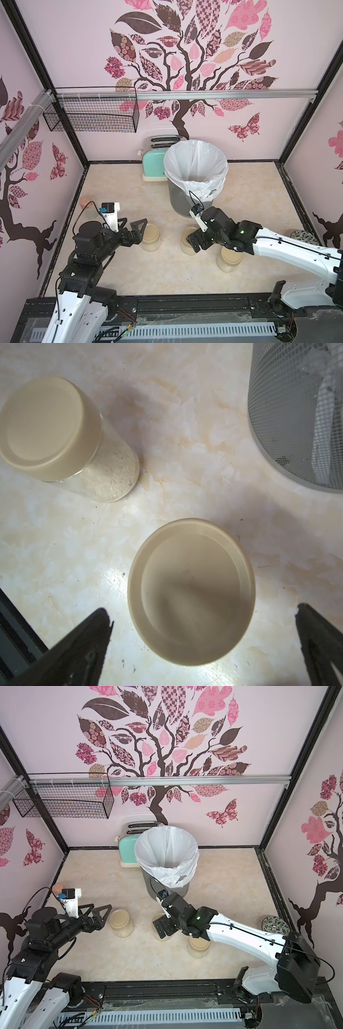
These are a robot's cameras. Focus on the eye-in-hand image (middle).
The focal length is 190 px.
| the spot at x=37, y=590 distance from lens | 0.284 meters. |
| the spot at x=241, y=553 depth value | 0.115 meters. |
| depth order the spot at x=272, y=612 vs the spot at x=160, y=485 - farther | The spot at x=160, y=485. |
